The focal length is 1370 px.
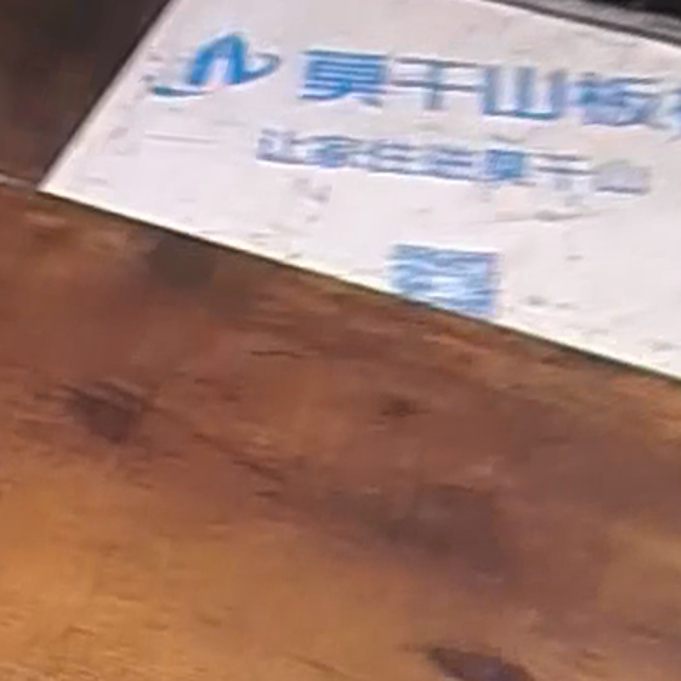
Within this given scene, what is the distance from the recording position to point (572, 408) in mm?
413

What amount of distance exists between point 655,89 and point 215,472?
22.4 centimetres

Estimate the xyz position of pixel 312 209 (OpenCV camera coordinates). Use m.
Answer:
(-0.009, -0.044, 0.464)

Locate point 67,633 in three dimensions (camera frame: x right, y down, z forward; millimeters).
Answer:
(-74, 79, 367)

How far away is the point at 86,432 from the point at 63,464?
1.2 centimetres

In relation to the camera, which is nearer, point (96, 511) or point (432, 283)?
point (96, 511)

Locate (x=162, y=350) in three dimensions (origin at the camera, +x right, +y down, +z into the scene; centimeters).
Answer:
(-5.5, 0.3, 42.1)

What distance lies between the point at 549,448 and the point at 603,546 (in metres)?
0.034

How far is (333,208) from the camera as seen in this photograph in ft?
1.526

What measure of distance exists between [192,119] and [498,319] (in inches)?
5.41

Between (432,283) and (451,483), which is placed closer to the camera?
(451,483)

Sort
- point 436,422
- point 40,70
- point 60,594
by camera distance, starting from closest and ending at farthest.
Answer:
1. point 60,594
2. point 436,422
3. point 40,70

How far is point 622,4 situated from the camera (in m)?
0.513

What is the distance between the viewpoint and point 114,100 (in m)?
0.487

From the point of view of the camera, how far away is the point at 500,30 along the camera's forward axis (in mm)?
517

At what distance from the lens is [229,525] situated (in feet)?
1.277

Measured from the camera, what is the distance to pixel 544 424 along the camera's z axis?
409 millimetres

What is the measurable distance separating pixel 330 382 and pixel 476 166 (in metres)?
0.107

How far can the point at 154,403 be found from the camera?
41.2 cm

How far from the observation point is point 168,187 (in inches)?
18.38

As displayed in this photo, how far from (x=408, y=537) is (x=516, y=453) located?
4.3cm

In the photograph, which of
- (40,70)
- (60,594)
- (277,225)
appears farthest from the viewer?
(40,70)

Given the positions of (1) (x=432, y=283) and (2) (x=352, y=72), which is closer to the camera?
(1) (x=432, y=283)
